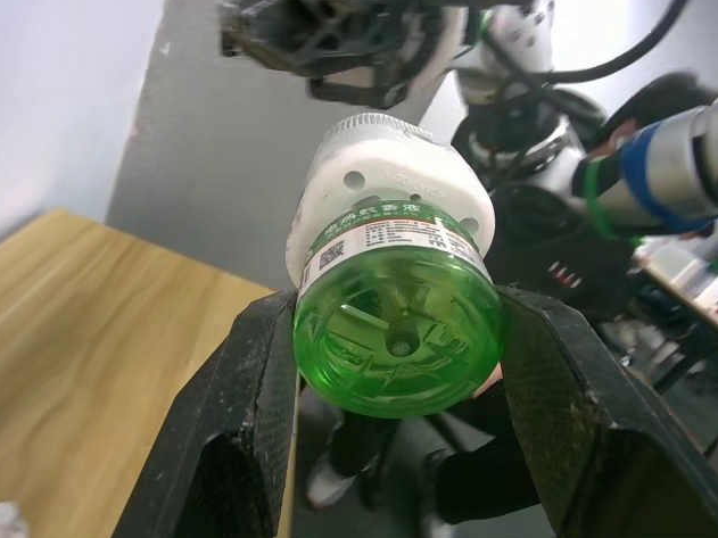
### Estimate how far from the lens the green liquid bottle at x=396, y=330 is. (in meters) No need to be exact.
That's 0.09 meters.

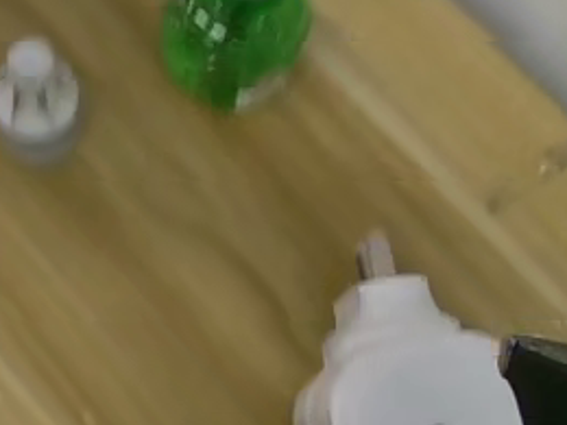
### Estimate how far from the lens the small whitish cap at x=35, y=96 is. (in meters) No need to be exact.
That's 0.24 meters.

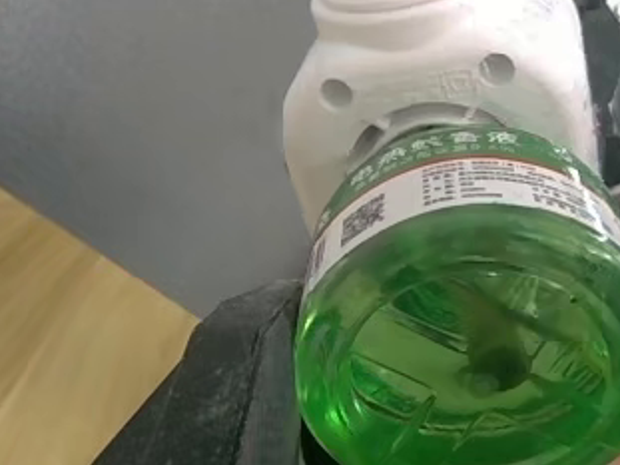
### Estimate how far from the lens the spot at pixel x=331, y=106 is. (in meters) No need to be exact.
That's 0.13 meters.

